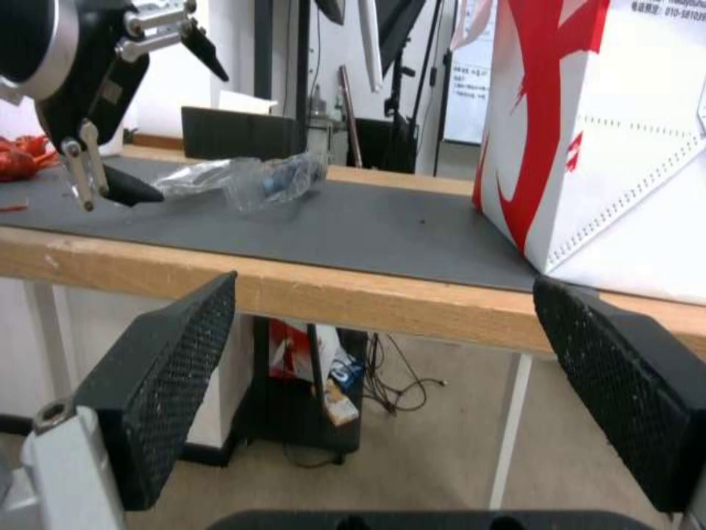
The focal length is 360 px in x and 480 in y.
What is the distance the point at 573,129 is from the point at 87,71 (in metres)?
0.352

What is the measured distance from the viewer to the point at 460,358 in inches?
73.36

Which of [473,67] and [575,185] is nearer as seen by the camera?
[575,185]

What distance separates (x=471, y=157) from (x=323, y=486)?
2.186 metres

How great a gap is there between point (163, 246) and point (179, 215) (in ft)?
0.272

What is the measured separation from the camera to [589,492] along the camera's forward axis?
4.065ft

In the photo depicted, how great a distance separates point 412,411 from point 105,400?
4.968 ft

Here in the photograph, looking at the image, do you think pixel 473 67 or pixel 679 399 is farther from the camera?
pixel 473 67

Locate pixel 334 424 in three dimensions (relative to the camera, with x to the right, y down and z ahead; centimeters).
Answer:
(-6.8, 41.1, 126.1)

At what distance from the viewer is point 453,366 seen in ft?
5.890

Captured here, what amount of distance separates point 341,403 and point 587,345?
1.259 meters

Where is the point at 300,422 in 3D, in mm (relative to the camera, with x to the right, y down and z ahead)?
(-190, 406, 1264)

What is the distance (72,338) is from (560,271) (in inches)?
53.02

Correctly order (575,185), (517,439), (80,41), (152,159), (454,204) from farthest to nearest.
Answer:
(517,439), (152,159), (454,204), (575,185), (80,41)

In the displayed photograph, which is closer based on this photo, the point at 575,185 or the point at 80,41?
the point at 80,41

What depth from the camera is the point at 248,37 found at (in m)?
1.085

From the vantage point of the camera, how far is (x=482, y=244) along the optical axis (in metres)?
0.382

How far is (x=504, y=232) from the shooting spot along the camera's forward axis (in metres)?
0.400

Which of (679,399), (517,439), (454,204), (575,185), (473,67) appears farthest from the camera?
(473,67)

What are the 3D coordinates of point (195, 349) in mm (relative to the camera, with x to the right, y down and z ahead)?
(-41, 16, 93)

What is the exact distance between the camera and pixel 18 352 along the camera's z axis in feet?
3.844

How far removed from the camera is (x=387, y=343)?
1892 millimetres

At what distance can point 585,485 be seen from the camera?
1.261 meters
